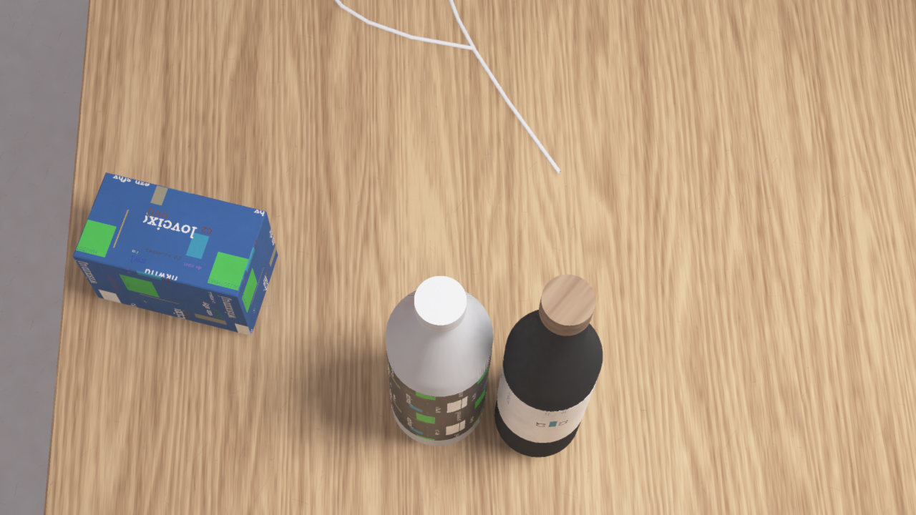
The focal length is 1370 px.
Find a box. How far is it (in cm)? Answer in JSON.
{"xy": [177, 253], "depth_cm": 91.6}
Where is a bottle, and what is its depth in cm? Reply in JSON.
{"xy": [439, 361], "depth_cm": 80.8}
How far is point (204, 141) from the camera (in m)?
1.04
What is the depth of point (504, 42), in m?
1.08
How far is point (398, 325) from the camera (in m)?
0.82
